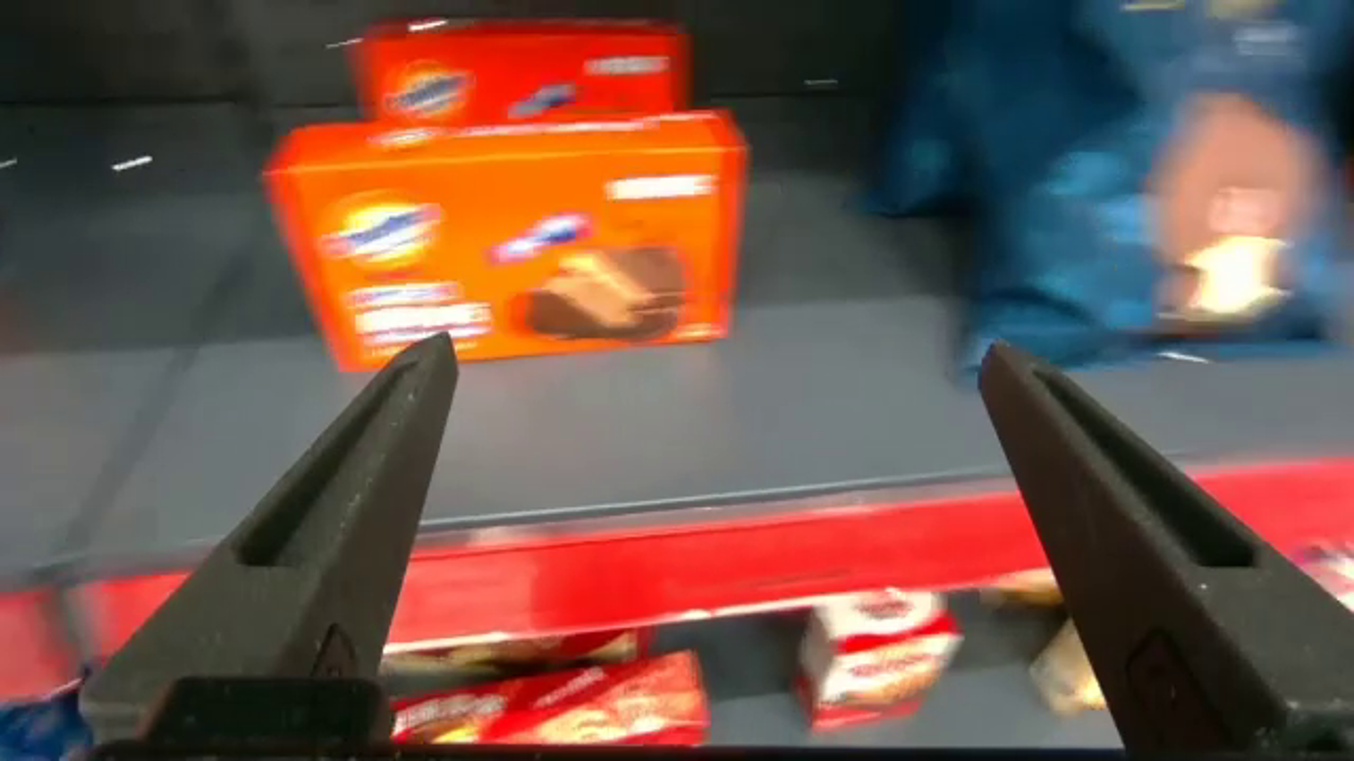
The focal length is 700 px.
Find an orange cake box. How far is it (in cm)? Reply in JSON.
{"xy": [534, 239], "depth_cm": 30.2}
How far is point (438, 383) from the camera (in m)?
0.11
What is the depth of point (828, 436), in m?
0.31
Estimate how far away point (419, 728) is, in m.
0.51
